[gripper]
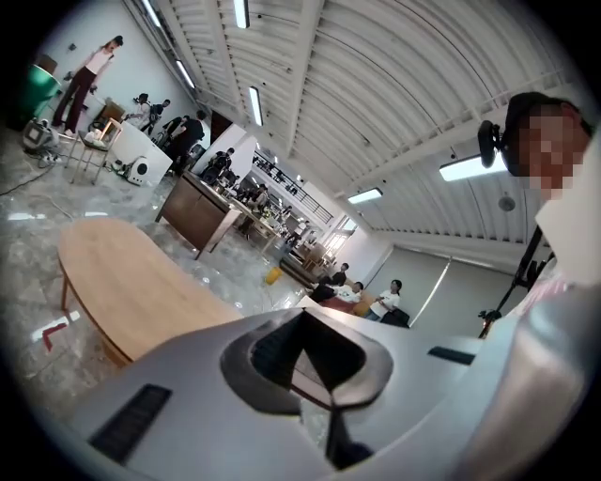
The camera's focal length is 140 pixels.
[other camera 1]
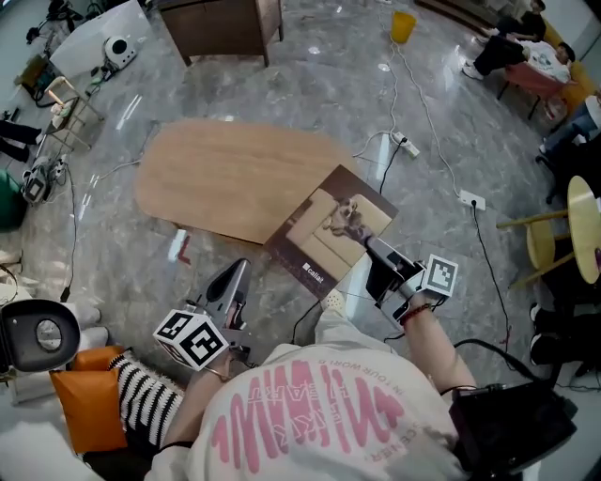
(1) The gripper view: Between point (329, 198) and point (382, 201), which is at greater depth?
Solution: point (329, 198)
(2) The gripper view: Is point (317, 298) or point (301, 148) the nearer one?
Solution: point (317, 298)
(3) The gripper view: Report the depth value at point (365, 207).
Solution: 3.52m
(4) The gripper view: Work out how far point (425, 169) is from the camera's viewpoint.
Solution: 1.42m
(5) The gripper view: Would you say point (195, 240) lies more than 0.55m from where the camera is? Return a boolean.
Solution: true
